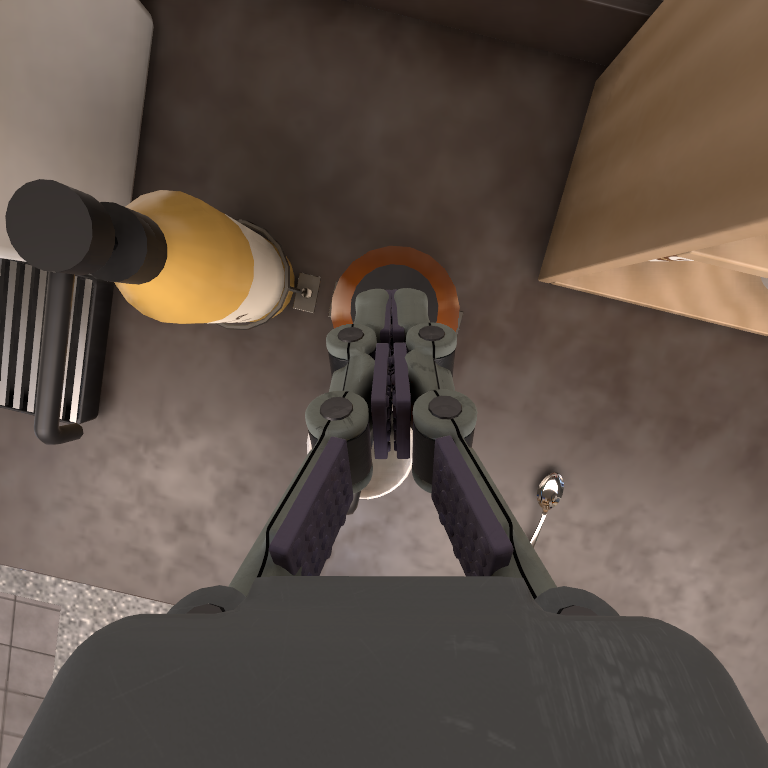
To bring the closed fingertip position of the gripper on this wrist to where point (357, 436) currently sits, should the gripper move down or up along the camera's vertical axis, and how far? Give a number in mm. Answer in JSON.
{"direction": "down", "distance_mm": 27}

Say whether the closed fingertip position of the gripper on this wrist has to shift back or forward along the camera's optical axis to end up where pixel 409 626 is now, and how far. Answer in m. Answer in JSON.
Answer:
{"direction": "back", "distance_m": 0.092}

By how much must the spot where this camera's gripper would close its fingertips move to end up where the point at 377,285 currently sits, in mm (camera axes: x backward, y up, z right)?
(-45, 30, -6)

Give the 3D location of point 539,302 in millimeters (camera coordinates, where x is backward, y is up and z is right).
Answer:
(-445, 89, 169)

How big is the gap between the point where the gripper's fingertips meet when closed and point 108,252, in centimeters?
15.6

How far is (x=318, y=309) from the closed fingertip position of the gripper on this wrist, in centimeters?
33.0

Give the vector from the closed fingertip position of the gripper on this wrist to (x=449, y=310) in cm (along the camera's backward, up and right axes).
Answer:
(-13.1, 3.4, 4.1)

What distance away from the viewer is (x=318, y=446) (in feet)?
0.29

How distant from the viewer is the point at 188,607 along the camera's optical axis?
0.06m

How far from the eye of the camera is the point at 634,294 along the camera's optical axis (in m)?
0.43

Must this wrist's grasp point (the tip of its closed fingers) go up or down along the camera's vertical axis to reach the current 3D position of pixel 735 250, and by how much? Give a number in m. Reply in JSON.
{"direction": "up", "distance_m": 0.060}

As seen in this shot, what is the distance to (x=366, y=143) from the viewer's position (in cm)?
42.4

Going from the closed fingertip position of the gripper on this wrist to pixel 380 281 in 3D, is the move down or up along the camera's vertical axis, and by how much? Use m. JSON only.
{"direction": "up", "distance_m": 0.031}

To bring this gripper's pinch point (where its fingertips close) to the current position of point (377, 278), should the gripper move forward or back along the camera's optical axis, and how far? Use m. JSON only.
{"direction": "forward", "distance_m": 0.044}

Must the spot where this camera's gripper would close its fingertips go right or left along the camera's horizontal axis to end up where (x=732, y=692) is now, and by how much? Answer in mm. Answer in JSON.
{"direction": "right", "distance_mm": 33}

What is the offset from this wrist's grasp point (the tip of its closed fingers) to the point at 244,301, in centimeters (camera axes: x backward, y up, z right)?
(-18.8, 5.1, -11.4)

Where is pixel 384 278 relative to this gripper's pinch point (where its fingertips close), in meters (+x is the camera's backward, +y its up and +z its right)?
(-0.044, 0.033, -0.002)

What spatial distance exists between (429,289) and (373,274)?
0.085 feet
